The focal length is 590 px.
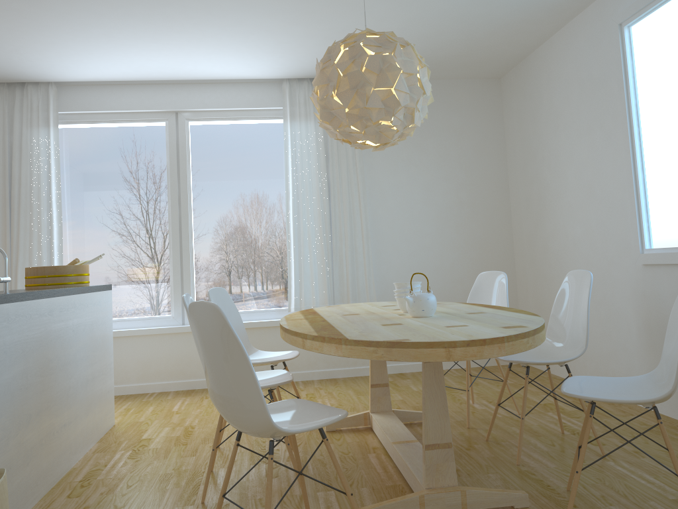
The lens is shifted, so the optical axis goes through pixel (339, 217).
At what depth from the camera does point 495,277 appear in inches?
155

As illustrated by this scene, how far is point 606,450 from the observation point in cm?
293

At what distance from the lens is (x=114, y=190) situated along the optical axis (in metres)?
5.22

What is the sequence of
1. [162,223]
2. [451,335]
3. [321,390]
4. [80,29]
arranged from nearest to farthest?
1. [451,335]
2. [80,29]
3. [321,390]
4. [162,223]

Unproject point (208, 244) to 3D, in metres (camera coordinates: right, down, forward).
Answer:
(-1.18, 0.24, 5.27)

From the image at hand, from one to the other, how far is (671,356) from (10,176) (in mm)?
4992

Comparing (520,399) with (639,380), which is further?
(520,399)

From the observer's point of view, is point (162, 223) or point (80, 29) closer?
point (80, 29)

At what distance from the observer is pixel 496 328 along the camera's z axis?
7.18 feet

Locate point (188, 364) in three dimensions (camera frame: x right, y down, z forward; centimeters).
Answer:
(-130, 127, 507)

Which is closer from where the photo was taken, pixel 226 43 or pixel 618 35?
pixel 618 35

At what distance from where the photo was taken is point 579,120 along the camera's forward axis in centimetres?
430

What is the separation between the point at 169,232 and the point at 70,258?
867 mm

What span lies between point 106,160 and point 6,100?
941mm

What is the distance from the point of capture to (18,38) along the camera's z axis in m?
4.11

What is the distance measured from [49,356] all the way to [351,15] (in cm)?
281

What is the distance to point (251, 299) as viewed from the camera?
17.3 feet

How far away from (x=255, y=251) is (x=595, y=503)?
11.8 ft

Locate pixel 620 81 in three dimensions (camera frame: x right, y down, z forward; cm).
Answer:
(178, -86, 371)

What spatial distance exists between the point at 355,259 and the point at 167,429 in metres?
2.17

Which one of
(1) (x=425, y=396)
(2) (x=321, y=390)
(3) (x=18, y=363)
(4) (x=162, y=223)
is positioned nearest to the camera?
(1) (x=425, y=396)

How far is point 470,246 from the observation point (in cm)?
547

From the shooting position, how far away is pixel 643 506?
2.27 meters
